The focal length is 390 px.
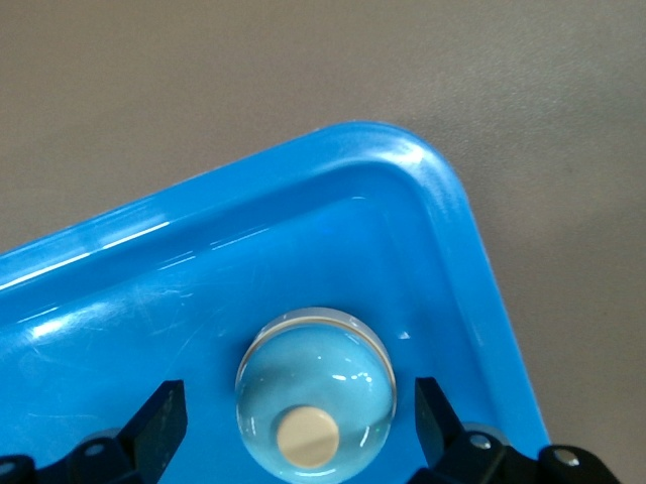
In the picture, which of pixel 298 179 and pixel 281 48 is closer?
pixel 298 179

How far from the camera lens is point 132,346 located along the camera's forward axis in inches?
6.57

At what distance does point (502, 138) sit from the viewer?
6.10 inches

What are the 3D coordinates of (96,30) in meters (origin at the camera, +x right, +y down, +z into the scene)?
(-0.094, -0.087, 0.159)

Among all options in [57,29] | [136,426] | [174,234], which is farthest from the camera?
[57,29]

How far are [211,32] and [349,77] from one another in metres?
0.059

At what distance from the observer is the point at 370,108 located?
156 millimetres

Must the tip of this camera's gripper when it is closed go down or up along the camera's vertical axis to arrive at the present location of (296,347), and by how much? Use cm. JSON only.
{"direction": "up", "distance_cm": 2.4}

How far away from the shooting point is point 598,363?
160mm

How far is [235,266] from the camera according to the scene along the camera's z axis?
0.162 meters

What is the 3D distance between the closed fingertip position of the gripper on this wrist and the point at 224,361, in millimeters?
33

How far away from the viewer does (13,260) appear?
0.130 metres

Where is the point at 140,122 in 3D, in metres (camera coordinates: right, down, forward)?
(-0.076, -0.050, 0.161)

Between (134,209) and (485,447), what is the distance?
0.127 meters

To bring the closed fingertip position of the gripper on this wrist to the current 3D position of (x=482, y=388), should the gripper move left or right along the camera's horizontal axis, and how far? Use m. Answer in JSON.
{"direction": "right", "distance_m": 0.065}

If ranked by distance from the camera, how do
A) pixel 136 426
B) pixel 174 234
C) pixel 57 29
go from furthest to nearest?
pixel 57 29 > pixel 174 234 > pixel 136 426

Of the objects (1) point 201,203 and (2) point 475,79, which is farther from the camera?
(2) point 475,79

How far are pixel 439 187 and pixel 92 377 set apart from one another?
16.4 centimetres

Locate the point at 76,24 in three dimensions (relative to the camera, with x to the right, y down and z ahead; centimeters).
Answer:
(-10.2, -9.0, 15.9)

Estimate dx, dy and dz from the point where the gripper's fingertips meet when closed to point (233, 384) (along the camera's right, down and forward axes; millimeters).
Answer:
(-28, 1, 2)

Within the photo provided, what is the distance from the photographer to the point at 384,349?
155 mm

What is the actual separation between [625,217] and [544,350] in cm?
6.3

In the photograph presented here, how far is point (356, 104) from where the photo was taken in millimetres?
156

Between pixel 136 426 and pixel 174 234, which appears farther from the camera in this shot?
pixel 174 234

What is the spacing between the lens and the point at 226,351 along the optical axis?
0.542 ft

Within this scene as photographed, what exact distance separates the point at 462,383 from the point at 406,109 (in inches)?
4.31
